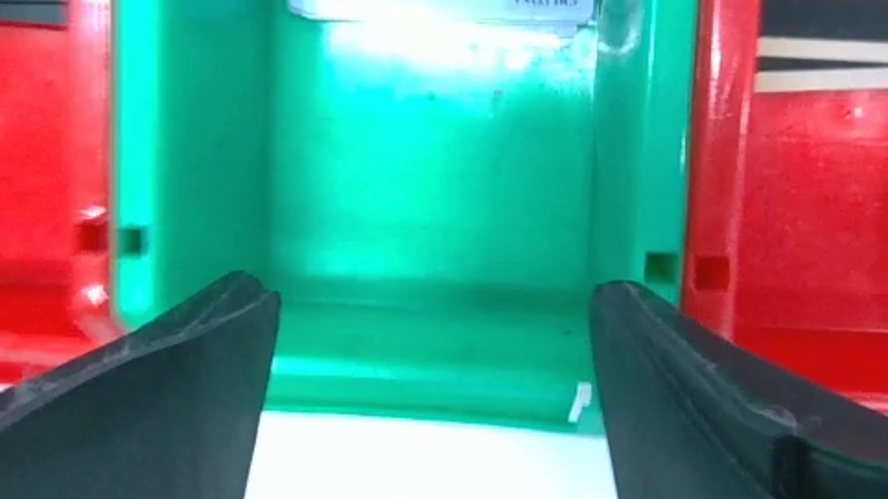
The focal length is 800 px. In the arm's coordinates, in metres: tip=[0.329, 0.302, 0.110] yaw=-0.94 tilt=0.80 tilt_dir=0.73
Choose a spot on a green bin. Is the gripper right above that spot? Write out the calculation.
Green bin: at (419, 168)
Where the gripper would land: (466, 231)
Gap right in the picture ≈ -0.015 m
Gap up in the picture ≈ 0.020 m
Picture right, in the arm's axes = (cos(yaw), sin(yaw)) = (cos(-0.94), sin(-0.94)) = (0.590, -0.808)
Picture up, in the arm's axes = (-sin(yaw), cos(yaw)) = (0.808, 0.590)
Move = gap right × picture right + gap up × picture up = -0.015 × (0.590, -0.808) + 0.020 × (0.808, 0.590) = (0.007, 0.024) m
Goal = tip + move = (0.329, 0.302) + (0.007, 0.024) = (0.336, 0.326) m
Distance to move = √(0.007² + 0.024²) = 0.025 m
Lined up (within 0.02 m)? 0.025 ≥ 0.02, so no
